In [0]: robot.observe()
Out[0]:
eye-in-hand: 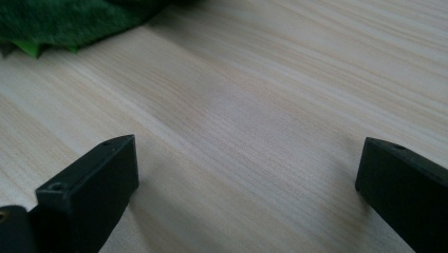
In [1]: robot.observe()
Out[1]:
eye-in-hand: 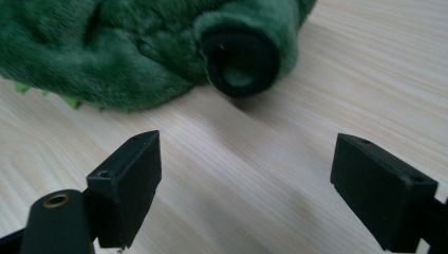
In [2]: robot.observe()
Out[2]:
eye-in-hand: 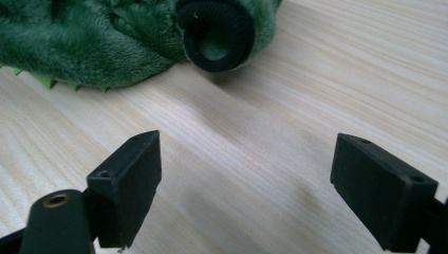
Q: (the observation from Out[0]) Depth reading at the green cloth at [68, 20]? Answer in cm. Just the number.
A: 12.1
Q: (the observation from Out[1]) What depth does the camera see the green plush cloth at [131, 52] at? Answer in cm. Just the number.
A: 13.5
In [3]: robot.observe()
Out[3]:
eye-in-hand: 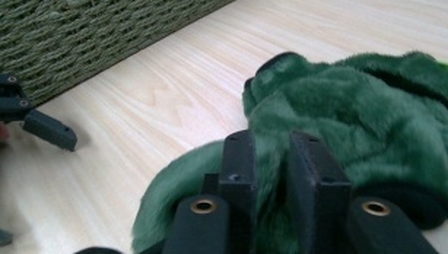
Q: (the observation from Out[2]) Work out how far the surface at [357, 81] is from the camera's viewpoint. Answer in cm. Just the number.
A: 15.1
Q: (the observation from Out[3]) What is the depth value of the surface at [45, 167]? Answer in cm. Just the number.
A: 26.6
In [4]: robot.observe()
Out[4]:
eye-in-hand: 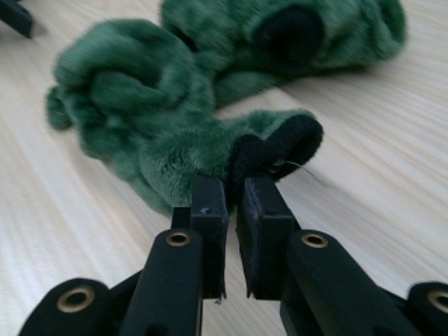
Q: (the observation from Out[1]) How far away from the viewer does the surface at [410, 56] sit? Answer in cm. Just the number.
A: 17.1
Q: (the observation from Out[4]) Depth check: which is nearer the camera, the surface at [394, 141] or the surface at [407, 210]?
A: surface at [407, 210]
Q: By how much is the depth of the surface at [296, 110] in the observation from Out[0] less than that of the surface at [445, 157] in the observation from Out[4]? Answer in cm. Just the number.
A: 5.9
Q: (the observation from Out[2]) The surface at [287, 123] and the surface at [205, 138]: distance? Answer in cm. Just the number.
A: 4.9
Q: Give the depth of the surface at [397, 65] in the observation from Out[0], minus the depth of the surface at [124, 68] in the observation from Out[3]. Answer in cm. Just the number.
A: -21.6
